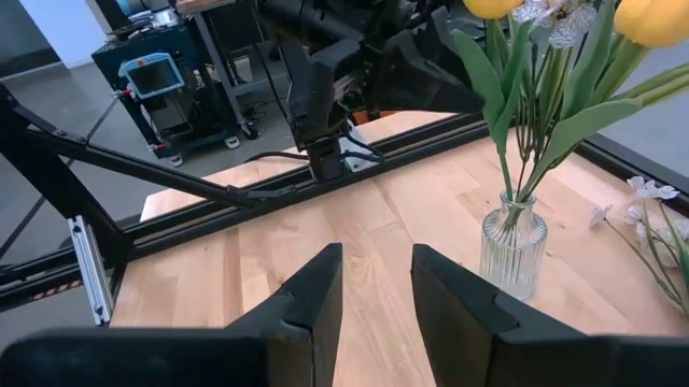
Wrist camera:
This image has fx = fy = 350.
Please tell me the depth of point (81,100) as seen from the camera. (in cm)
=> 383.0 cm
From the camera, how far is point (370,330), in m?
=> 0.375 m
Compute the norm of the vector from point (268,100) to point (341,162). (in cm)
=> 266.1 cm
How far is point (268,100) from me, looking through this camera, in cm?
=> 302.7 cm
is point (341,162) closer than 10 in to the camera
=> No
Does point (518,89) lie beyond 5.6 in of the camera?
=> Yes
